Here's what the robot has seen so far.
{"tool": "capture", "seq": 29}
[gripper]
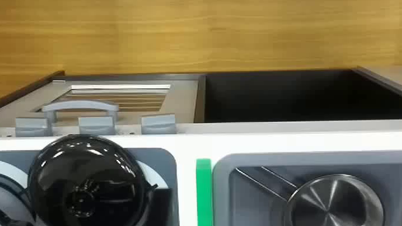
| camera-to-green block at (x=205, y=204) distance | 44.2 centimetres |
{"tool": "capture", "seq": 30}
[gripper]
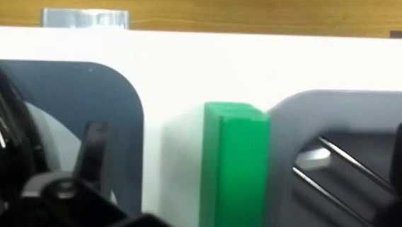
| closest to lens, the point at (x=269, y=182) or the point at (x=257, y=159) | The point at (x=257, y=159) |
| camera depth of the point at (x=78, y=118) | 17.0 centimetres |
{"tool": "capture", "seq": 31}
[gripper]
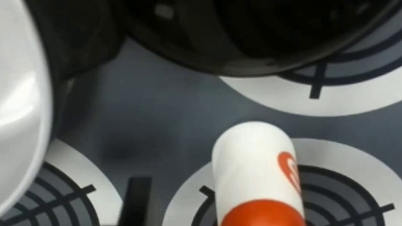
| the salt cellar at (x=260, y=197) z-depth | 17.1 centimetres |
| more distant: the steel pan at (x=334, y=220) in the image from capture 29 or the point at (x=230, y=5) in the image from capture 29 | The point at (x=230, y=5) in the image from capture 29 |
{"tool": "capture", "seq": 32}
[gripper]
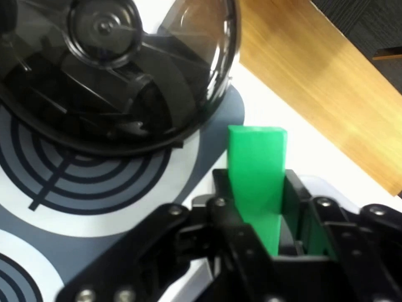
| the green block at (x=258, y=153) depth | 15.7 centimetres |
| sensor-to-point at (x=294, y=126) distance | 17.2 centimetres |
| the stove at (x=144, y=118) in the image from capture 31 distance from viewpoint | 20.9 centimetres |
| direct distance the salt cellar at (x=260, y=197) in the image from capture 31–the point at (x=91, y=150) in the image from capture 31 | 8.3 centimetres |
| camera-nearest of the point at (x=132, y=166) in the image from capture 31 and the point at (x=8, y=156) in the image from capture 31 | The point at (x=8, y=156) in the image from capture 31 |
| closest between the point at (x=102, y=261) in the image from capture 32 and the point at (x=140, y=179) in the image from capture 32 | The point at (x=102, y=261) in the image from capture 32 |
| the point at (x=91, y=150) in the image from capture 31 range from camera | 21.8 centimetres |
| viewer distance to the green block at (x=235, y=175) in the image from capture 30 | 15.5 centimetres |
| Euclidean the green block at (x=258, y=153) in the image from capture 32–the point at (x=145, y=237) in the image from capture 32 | 7.7 centimetres |
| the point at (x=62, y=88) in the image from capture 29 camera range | 79.2 centimetres |
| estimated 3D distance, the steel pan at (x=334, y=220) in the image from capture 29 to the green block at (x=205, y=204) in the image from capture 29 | 18.1 centimetres |
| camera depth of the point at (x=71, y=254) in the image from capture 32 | 17.9 centimetres |
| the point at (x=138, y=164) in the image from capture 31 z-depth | 22.1 centimetres |
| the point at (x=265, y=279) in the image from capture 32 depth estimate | 7.6 centimetres |
